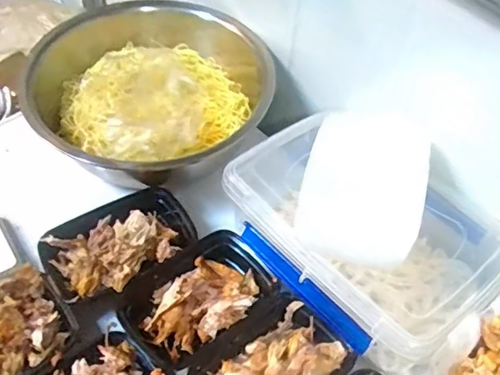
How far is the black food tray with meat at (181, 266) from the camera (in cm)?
70.4
